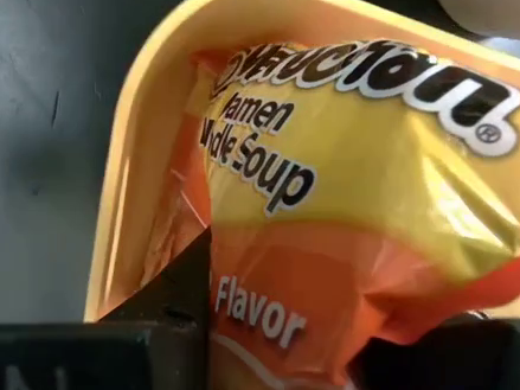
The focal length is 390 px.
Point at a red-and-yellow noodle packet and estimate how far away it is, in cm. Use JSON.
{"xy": [393, 177], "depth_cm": 5.4}
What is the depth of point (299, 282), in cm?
6.1
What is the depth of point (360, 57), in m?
0.07
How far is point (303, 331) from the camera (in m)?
0.06
